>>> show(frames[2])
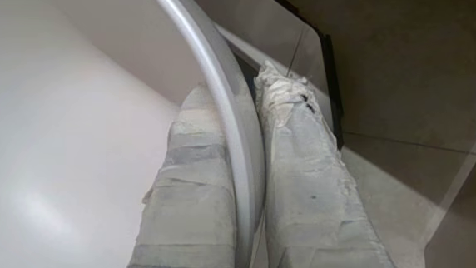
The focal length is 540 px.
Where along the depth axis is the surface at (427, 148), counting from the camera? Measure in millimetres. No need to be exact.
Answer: about 961mm
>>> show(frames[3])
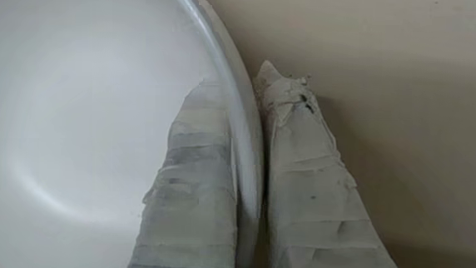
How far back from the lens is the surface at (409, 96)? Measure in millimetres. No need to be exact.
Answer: about 170mm
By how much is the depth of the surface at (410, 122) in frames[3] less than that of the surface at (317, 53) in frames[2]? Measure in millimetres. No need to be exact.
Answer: 624mm
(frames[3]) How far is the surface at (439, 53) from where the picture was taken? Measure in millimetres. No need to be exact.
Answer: about 168mm
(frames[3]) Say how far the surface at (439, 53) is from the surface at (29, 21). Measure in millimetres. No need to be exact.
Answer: about 131mm
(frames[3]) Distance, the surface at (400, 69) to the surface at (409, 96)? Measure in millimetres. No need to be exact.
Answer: about 9mm
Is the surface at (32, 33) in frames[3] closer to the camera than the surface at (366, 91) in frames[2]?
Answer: yep
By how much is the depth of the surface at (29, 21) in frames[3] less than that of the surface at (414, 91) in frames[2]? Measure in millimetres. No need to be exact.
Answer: 791mm
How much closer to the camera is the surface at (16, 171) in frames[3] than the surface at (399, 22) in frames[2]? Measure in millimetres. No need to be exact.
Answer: 774mm
